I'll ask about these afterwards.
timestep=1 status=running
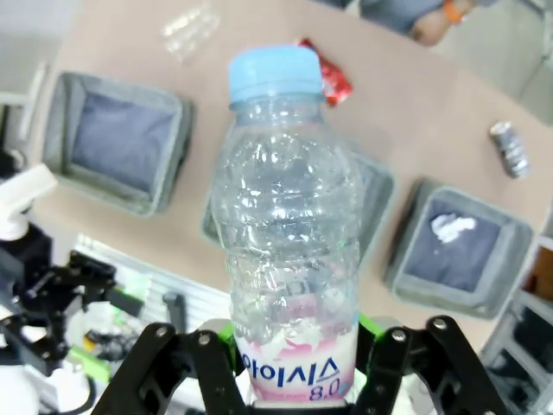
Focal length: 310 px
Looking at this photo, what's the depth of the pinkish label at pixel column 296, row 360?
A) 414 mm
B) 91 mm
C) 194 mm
B) 91 mm
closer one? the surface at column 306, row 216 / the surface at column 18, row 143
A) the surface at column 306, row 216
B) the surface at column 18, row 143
A) the surface at column 306, row 216
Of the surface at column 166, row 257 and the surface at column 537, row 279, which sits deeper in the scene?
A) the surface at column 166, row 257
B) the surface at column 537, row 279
B) the surface at column 537, row 279
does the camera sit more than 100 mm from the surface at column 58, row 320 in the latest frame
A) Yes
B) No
A) Yes
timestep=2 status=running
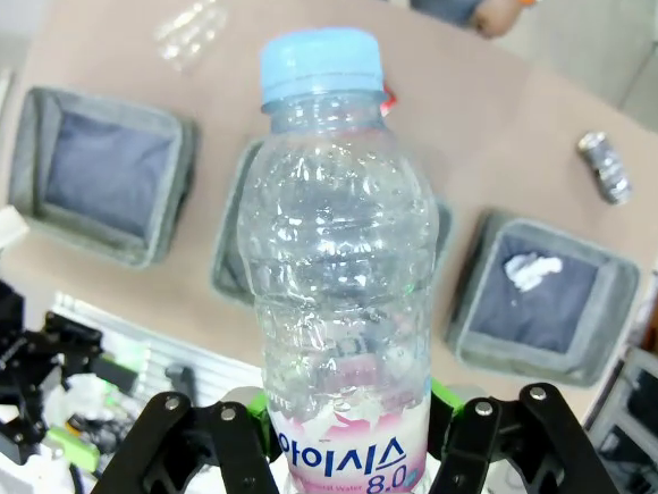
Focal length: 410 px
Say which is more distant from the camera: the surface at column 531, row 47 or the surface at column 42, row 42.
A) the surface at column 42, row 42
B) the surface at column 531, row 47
B) the surface at column 531, row 47
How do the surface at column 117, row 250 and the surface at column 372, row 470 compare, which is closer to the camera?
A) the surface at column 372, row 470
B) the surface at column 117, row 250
A) the surface at column 372, row 470
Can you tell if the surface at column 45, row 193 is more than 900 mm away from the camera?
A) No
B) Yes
A) No
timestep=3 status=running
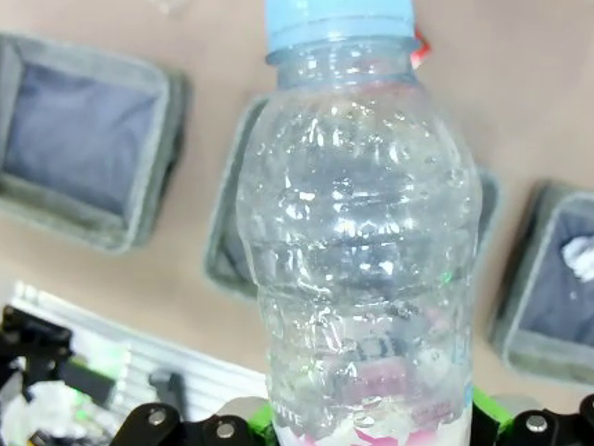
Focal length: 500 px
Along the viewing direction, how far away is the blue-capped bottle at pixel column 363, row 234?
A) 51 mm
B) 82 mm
B) 82 mm
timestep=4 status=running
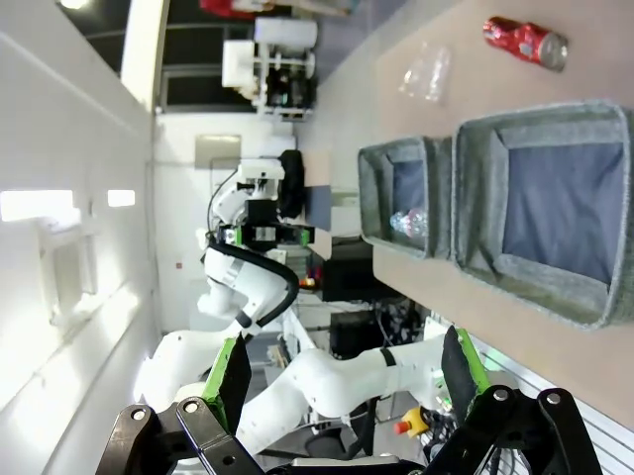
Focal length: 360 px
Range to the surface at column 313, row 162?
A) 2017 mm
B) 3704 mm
A) 2017 mm
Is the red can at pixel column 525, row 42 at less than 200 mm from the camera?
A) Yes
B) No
B) No
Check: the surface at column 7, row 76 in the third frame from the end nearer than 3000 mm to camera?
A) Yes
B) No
A) Yes
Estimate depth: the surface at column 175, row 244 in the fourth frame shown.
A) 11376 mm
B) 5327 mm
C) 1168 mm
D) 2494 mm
B) 5327 mm
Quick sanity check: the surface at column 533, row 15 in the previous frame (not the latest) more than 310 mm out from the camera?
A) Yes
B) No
A) Yes
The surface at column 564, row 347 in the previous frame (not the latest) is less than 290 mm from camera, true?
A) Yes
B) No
B) No
